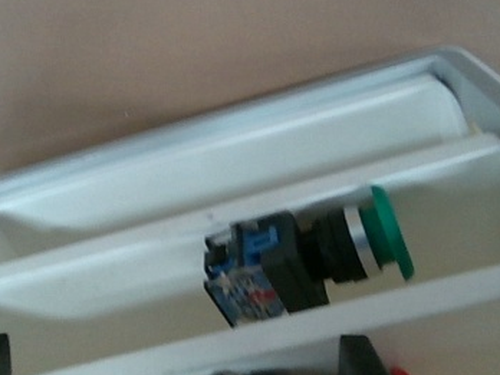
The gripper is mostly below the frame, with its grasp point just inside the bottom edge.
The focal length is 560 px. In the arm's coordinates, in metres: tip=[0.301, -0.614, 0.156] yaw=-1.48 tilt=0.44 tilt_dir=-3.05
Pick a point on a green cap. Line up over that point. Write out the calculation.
Green cap: pixel (380, 234)
Going straight down, the gripper lands at: (184, 210)
Gap right in the image ≈ 0.073 m
Gap up in the image ≈ 0.006 m, after correcting for the viewing angle (in raw pixels, the point is below the landing spot)
Image right, in the arm's axes = (cos(yaw), sin(yaw)) = (cos(-1.48), sin(-1.48)) = (0.091, -0.996)
Image up, in the arm's axes = (-sin(yaw), cos(yaw)) = (0.996, 0.091)
Move = gap right * image right + gap up * image up = 0.073 * (0.091, -0.996) + 0.006 * (0.996, 0.091) = (0.013, -0.072) m
Goal = tip + move = (0.301, -0.614) + (0.013, -0.072) = (0.314, -0.686) m
Length of the move = sqrt(0.013^2 + (-0.072)^2) = 0.073 m
Lined up before moving (within 0.02 m)? 0.073 >= 0.02, so no
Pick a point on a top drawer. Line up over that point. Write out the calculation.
Top drawer: pixel (220, 164)
Going straight down, the gripper lands at: (184, 210)
Gap right in the image ≈ 0.016 m
Gap up in the image ≈ -0.014 m, after correcting for the viewing angle (in raw pixels, the point is above the landing spot)
Image right, in the arm's axes = (cos(yaw), sin(yaw)) = (cos(-1.48), sin(-1.48)) = (0.091, -0.996)
Image up, in the arm's axes = (-sin(yaw), cos(yaw)) = (0.996, 0.091)
Move = gap right * image right + gap up * image up = 0.016 * (0.091, -0.996) + (-0.014) * (0.996, 0.091) = (-0.012, -0.017) m
Goal = tip + move = (0.301, -0.614) + (-0.012, -0.017) = (0.289, -0.631) m
Length of the move = sqrt((-0.012)^2 + (-0.017)^2) = 0.021 m
Lined up before moving (within 0.02 m)? 0.021 >= 0.02, so no
